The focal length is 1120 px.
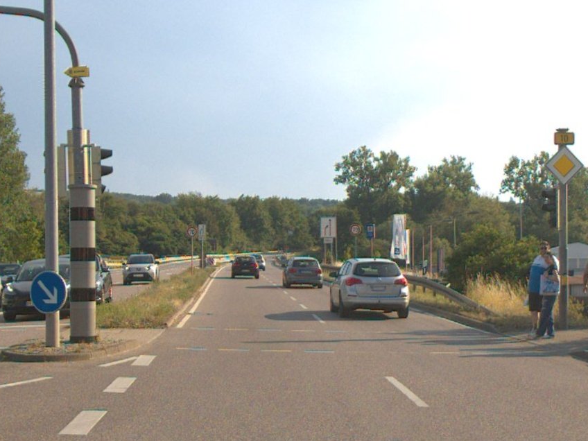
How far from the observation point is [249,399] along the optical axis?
11988mm

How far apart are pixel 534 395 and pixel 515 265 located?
30.5m

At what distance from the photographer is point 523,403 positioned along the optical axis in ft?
38.9

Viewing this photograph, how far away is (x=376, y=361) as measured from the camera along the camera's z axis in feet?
54.4

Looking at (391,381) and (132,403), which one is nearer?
(132,403)

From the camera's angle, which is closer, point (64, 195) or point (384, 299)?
point (64, 195)

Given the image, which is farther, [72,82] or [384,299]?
[384,299]

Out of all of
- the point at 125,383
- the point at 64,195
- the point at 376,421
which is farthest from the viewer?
the point at 64,195

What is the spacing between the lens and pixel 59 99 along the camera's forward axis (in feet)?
55.1

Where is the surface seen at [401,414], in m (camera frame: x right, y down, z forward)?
(1.06, 1.82, 11.00)

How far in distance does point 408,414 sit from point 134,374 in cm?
433

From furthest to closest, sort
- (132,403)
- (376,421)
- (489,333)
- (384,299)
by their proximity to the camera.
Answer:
(384,299) → (489,333) → (132,403) → (376,421)

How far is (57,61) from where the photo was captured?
16893 mm

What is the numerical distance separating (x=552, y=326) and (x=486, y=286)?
17.7m

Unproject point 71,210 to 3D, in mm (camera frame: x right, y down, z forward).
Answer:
(-3299, -143, 16543)

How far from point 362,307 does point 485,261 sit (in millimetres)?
13998

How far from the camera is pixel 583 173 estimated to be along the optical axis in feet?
78.0

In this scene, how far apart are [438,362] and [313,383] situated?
3.39m

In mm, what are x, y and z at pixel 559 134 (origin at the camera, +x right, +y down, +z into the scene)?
(5648, -1747, 23993)

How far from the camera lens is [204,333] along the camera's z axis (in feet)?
71.3

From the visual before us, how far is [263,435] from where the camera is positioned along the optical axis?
31.5 feet

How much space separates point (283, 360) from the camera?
16613 mm

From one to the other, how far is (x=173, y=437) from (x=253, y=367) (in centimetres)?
602
